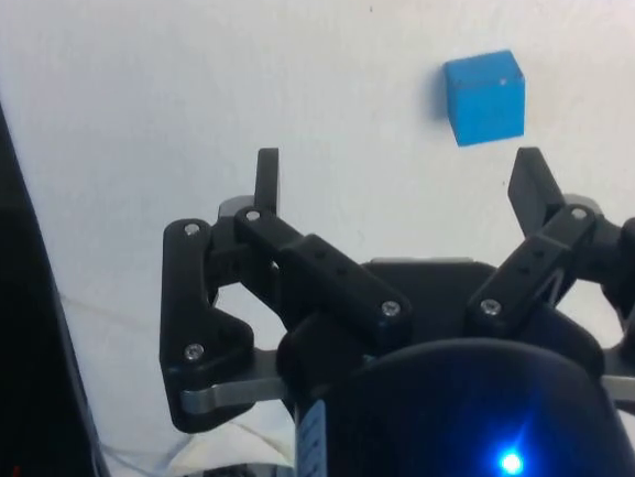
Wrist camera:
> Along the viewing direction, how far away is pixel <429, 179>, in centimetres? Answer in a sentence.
The distance between the lens and pixel <429, 179> is 59.7 centimetres.
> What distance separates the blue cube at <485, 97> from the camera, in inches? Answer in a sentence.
The estimated depth of the blue cube at <485, 97> from the camera is 19.6 inches.
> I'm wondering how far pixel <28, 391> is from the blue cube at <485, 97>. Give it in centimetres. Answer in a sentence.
The distance of the blue cube at <485, 97> from pixel <28, 391> is about 104.9 centimetres.
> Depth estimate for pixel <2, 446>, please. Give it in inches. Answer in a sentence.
Seen from the camera, pixel <2, 446> lies at a depth of 45.4 inches.
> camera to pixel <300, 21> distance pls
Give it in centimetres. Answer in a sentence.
Along the camera's viewing axis, pixel <300, 21> is 50.6 centimetres out.
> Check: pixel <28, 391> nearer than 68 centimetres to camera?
no
